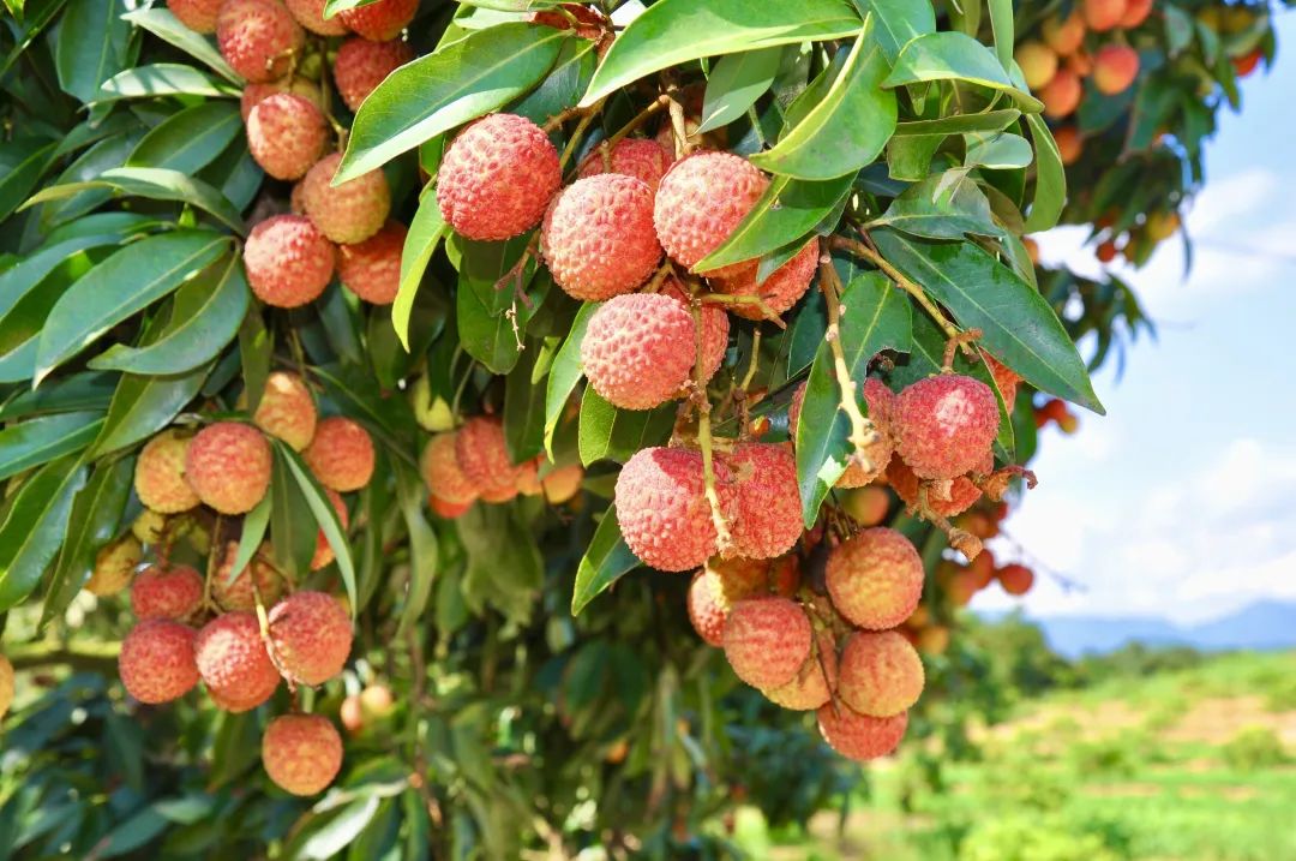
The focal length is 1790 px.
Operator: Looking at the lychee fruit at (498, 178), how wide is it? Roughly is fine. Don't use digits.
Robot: thirty-five millimetres
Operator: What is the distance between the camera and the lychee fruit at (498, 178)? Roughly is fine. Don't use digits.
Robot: four hundred sixty-three millimetres
